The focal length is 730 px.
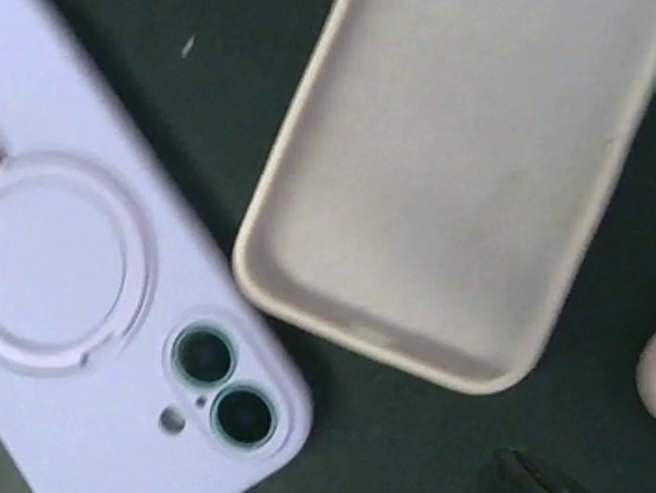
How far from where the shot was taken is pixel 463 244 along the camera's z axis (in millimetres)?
180

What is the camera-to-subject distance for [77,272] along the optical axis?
0.597 feet

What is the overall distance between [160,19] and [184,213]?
2.12 inches

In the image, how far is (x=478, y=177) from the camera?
180mm

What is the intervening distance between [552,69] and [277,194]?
71mm

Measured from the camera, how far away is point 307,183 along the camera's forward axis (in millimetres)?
182

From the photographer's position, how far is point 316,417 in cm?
18.8

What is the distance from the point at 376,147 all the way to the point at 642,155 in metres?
0.06

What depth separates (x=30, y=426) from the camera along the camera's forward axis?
0.18 meters

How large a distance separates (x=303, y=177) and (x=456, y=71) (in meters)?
0.04

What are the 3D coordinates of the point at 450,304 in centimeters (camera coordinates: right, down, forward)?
(2.8, 1.4, 17.9)

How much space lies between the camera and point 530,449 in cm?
18.6

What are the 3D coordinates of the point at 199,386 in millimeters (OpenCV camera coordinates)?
(-32, 35, 181)

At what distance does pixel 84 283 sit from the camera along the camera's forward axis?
7.16 inches

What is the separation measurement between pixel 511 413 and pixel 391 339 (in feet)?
0.12

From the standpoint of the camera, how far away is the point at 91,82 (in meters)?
0.18

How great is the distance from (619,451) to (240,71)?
13.2cm

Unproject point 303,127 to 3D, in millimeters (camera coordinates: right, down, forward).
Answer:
(-6, -30, 182)
